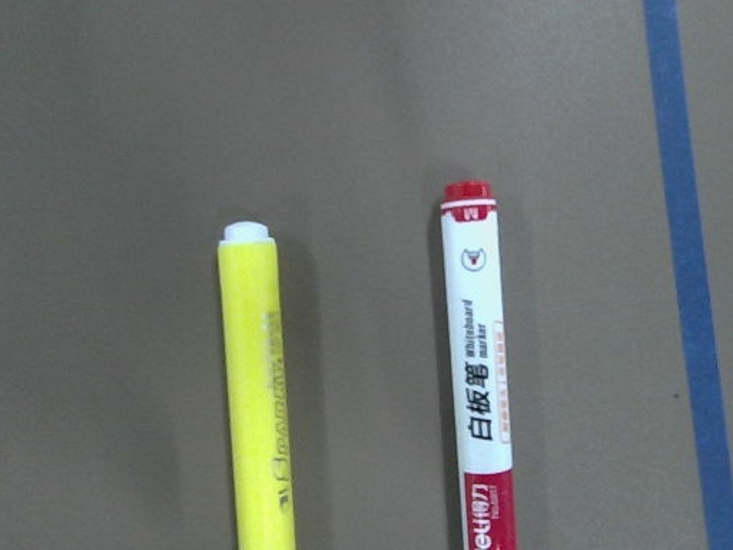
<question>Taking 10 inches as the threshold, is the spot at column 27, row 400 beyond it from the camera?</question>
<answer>No.</answer>
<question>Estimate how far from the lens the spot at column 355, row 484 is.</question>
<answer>Around 7.7 inches.</answer>
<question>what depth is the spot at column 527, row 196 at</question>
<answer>Around 7.7 inches.</answer>
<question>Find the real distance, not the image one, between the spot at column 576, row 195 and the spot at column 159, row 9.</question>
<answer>Around 5.2 inches.</answer>
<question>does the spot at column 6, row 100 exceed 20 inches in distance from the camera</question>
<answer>No.</answer>
